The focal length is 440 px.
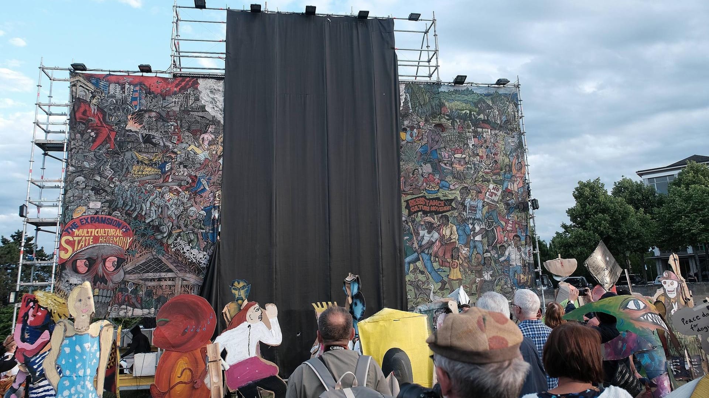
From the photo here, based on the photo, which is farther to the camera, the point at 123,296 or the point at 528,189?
the point at 528,189

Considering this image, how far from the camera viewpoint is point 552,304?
12.8ft

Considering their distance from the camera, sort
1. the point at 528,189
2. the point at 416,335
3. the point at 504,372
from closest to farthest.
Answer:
the point at 504,372 → the point at 416,335 → the point at 528,189

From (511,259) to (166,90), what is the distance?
8.10 meters

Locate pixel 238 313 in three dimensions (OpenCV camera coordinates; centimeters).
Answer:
(-159, 158, 600)

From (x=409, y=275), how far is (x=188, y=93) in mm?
5907

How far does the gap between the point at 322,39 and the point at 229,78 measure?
2157 millimetres

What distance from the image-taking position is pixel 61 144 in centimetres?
875

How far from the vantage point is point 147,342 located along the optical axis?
8781mm

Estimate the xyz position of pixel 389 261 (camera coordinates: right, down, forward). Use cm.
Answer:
(71, 127, 884)

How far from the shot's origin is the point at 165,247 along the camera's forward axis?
8375mm

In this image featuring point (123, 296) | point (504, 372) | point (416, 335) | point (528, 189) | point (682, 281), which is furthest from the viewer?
point (528, 189)

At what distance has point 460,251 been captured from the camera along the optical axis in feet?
30.6

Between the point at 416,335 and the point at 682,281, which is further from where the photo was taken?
the point at 682,281

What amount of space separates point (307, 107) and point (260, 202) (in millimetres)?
2205

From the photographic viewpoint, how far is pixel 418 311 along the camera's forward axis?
905 cm

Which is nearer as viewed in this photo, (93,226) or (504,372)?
(504,372)

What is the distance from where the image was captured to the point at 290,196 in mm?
8703

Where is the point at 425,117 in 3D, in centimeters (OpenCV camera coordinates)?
(159, -181, 972)

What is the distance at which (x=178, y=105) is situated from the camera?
351 inches

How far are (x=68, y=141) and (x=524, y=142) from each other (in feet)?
31.7

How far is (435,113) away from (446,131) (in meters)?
0.48

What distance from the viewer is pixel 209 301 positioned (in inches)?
316
